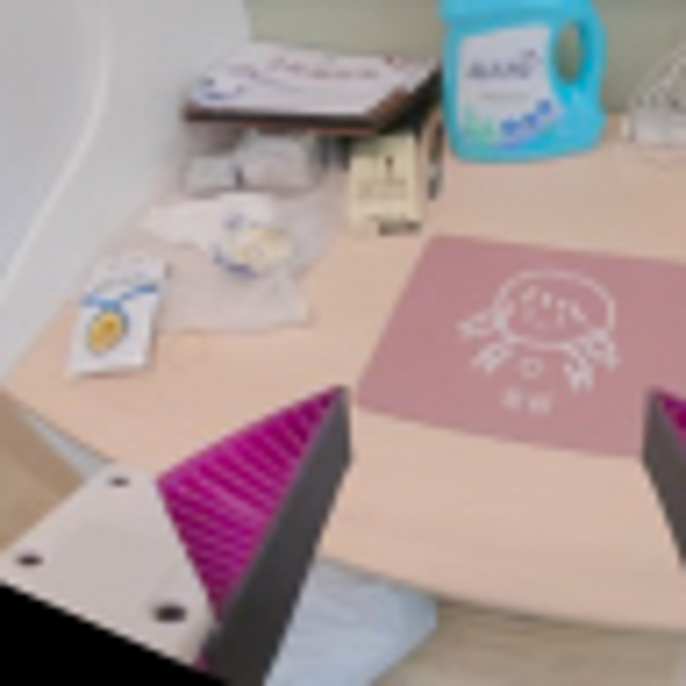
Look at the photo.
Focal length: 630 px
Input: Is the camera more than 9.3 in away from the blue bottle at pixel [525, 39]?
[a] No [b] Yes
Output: b
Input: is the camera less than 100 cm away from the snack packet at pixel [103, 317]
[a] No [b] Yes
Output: b
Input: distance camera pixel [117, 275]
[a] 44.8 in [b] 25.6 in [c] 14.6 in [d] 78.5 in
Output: b
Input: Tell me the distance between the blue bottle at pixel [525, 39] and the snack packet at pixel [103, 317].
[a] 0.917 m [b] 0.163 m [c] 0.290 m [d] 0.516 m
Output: d
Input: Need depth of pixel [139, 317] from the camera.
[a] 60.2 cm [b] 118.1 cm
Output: a
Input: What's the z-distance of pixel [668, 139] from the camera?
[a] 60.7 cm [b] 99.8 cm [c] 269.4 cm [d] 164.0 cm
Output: a
